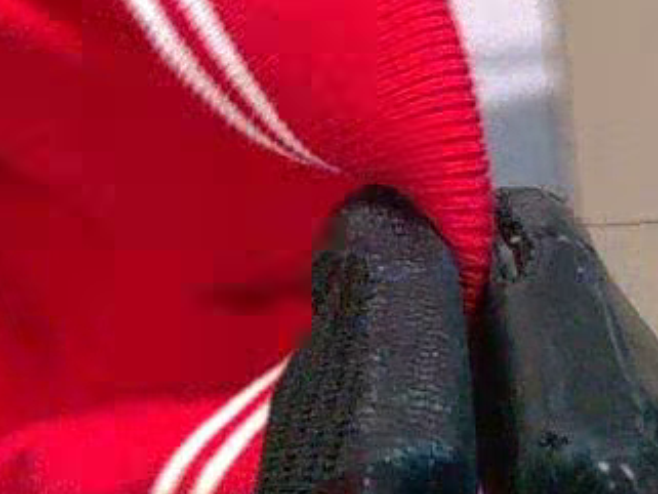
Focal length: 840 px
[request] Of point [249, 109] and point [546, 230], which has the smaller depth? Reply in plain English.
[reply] Closer: point [546, 230]
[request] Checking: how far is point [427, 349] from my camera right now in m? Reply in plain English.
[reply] 0.066 m, roughly.
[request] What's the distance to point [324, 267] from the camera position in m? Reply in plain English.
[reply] Depth: 0.076 m.
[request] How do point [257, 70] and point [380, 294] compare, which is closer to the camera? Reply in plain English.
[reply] The closer one is point [380, 294].
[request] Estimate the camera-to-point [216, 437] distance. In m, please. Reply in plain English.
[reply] Close to 0.115 m.
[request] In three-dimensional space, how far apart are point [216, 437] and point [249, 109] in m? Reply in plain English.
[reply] Roughly 0.045 m in a straight line.
